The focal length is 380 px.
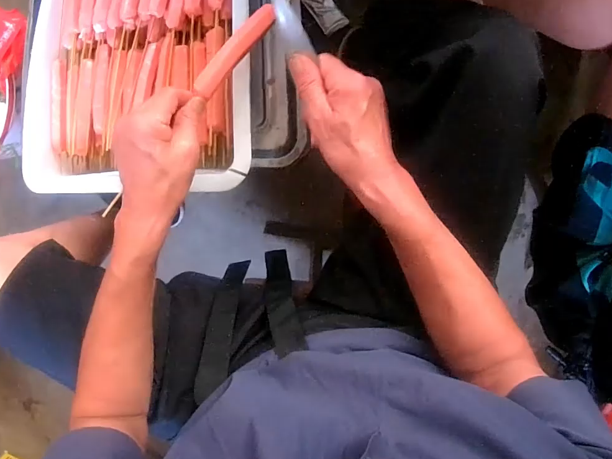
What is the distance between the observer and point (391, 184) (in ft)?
0.987

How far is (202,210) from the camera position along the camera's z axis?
761mm

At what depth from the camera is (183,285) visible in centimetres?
46.1

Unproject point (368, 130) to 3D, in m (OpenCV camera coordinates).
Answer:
(0.051, -0.078, 0.295)

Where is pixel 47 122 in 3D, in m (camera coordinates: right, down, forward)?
(-0.312, -0.126, 0.373)

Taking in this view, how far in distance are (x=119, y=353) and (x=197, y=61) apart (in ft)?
1.005

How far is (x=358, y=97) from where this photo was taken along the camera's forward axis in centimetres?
28.8

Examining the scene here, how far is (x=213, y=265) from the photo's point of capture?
2.437 ft

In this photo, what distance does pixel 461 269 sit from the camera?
0.316 metres

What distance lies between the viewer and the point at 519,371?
1.007ft

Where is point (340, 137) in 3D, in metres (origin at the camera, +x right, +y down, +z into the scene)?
(0.028, -0.072, 0.297)

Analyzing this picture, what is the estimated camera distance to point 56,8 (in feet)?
1.131

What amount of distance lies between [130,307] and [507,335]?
13.40 inches

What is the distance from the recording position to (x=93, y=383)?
0.951 ft
